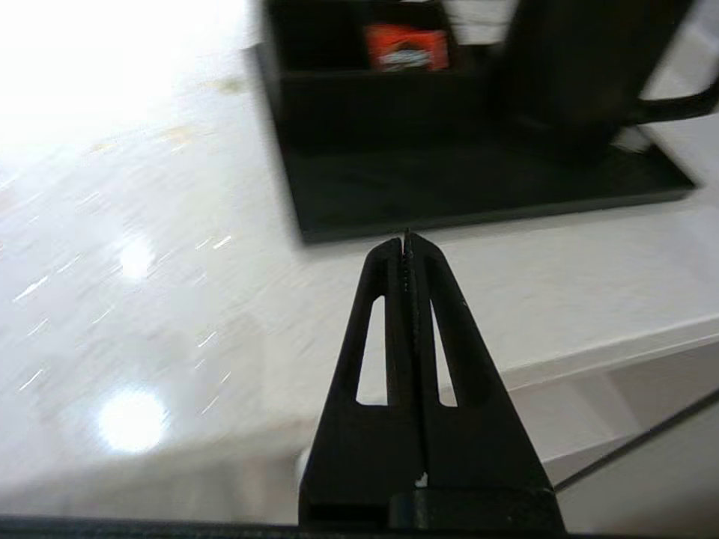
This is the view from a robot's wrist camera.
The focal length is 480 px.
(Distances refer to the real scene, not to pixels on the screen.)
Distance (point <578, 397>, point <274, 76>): 65 centimeters
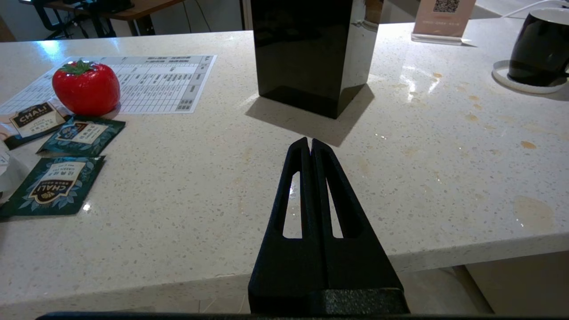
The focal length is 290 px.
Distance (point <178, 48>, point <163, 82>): 15 centimeters
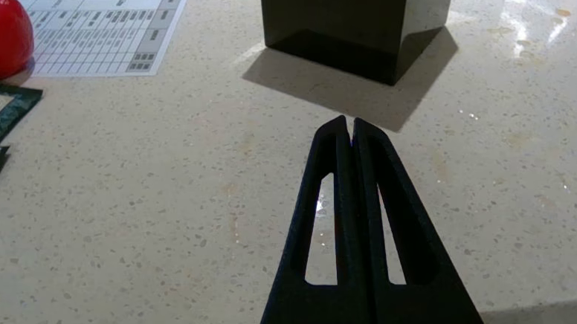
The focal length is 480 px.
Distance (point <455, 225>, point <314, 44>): 21 centimeters
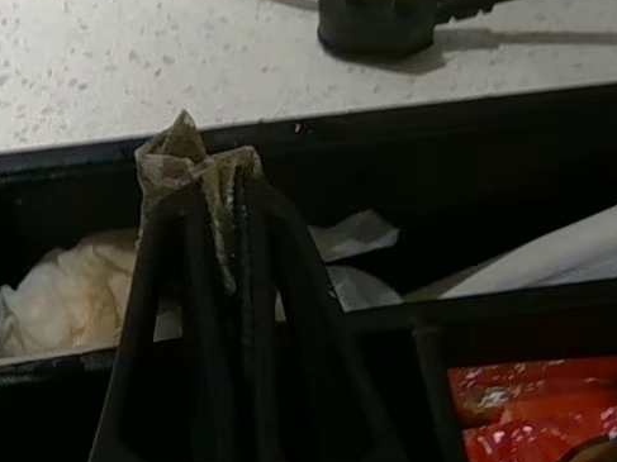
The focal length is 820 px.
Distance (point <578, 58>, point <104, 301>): 23 centimeters
